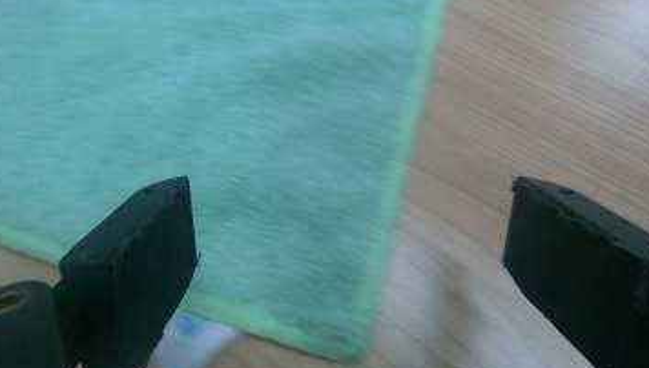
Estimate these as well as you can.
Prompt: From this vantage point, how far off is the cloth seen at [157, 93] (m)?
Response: About 0.159 m.

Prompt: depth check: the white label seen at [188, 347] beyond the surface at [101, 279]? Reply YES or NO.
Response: YES

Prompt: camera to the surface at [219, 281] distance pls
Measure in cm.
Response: Estimated at 12.6 cm.

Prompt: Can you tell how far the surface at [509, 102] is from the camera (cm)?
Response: The surface at [509, 102] sits about 15.4 cm away.

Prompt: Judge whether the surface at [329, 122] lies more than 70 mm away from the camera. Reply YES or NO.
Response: YES

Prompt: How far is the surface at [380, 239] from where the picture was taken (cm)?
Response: Close to 13.2 cm.

